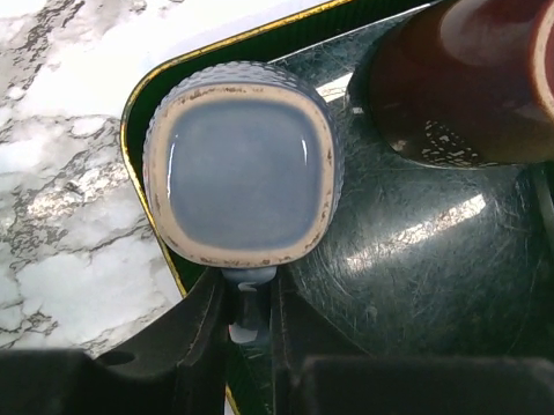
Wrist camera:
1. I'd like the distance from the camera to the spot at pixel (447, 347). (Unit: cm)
~22.2 cm.
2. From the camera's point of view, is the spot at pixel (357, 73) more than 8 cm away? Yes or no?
Yes.
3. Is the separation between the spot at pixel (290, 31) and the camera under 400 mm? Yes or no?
Yes.
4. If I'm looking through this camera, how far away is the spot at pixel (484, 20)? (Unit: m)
~0.129 m.
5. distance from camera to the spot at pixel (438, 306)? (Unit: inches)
~8.6 in.
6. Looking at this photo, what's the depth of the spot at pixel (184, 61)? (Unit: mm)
~167 mm.
